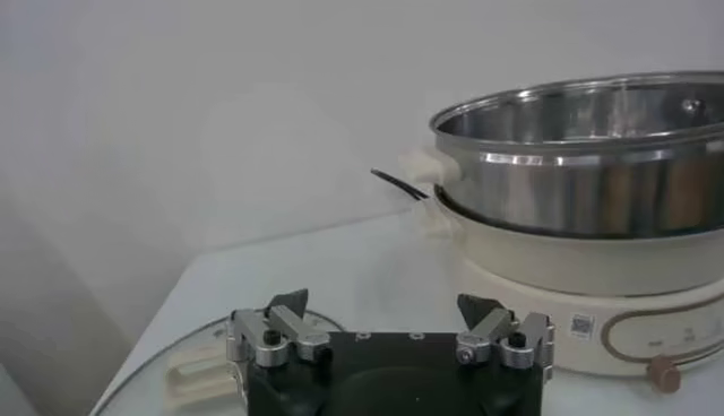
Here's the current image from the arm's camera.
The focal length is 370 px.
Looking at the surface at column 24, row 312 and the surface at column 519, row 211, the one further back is the surface at column 24, row 312.
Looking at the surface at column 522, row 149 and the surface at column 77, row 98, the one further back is the surface at column 77, row 98.
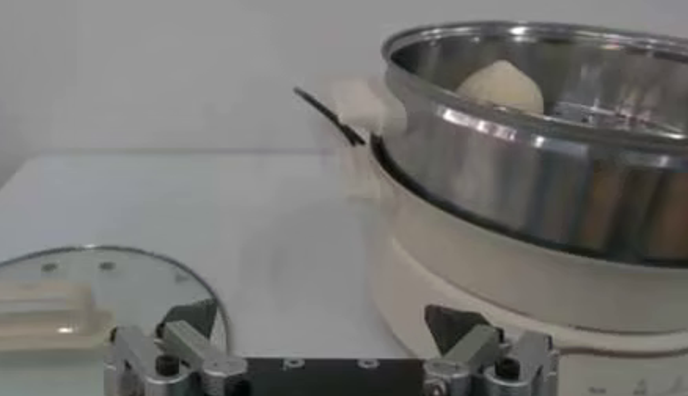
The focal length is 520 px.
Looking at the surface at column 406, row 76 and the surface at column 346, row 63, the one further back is the surface at column 346, row 63.
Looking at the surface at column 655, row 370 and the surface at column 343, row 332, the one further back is the surface at column 343, row 332.
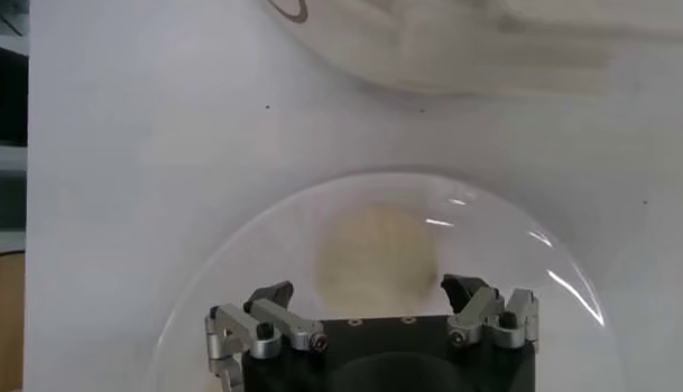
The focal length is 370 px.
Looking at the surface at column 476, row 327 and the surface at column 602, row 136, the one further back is the surface at column 602, row 136.
